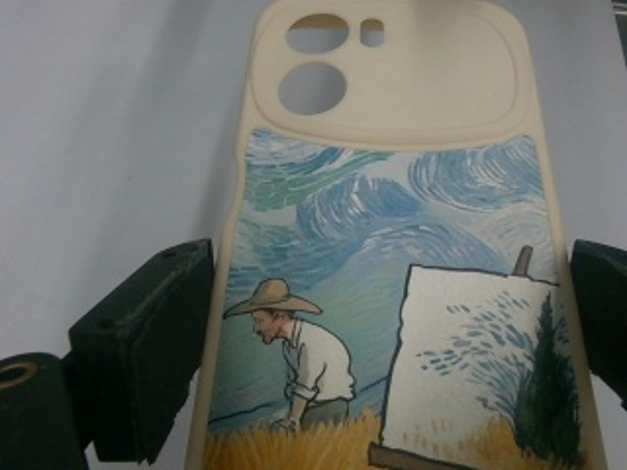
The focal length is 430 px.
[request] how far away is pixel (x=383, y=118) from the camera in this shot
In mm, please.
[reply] About 99 millimetres from the camera.
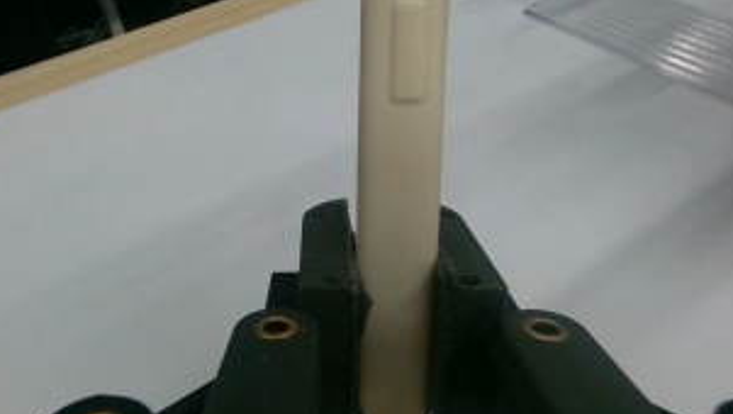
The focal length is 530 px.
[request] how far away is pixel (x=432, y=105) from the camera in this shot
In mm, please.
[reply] About 79 millimetres from the camera.
